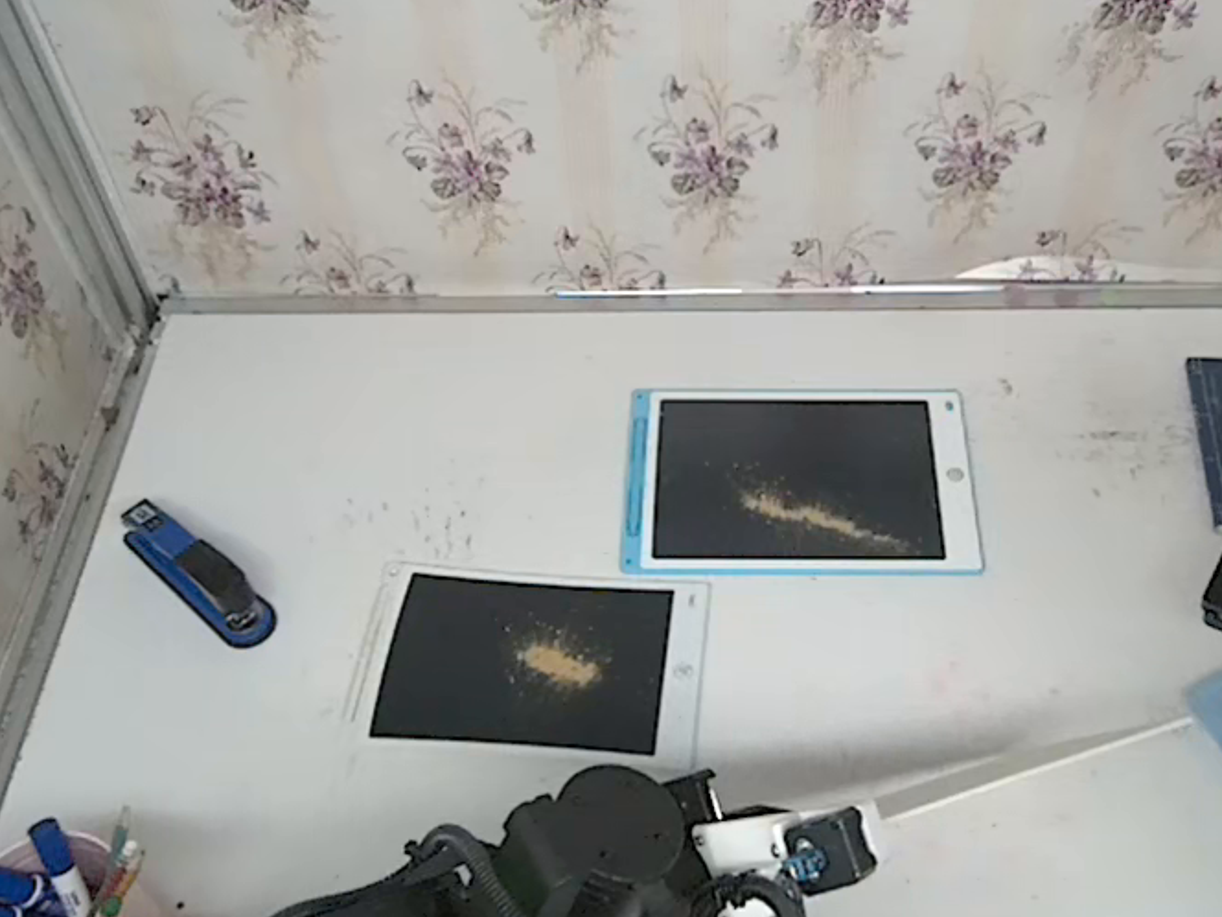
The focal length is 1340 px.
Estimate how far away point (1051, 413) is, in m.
1.16
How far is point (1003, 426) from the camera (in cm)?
115.8
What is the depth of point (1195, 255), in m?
1.27
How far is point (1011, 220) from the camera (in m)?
1.24
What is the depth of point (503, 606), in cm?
102.1
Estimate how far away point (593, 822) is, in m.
0.56
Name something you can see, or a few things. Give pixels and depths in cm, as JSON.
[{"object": "blue framed drawing tablet", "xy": [810, 481], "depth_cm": 110.6}]
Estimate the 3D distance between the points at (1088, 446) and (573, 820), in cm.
69.4
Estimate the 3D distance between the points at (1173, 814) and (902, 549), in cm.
27.6
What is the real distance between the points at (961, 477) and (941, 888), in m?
0.34
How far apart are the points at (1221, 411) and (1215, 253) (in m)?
0.19
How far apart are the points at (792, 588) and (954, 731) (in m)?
0.17
